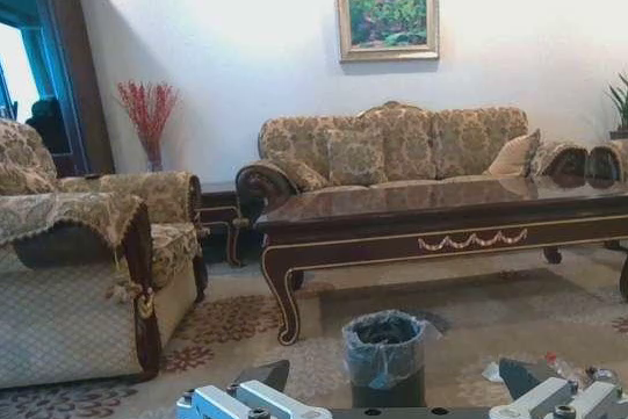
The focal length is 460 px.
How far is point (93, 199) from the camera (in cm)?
135.1
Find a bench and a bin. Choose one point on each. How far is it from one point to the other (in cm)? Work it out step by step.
Bench: at (463, 229), depth ≈ 183.2 cm
Bin: at (385, 359), depth ≈ 119.9 cm
Difference across the image ≈ 50.9 cm
Depth difference = 183.2 - 119.9 = 63.3 cm
Total distance = √(difference across the image² + depth difference²) = √(50.9² + 63.3²) = 81.2 cm
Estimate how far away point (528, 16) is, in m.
3.66
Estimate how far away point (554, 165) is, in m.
3.02
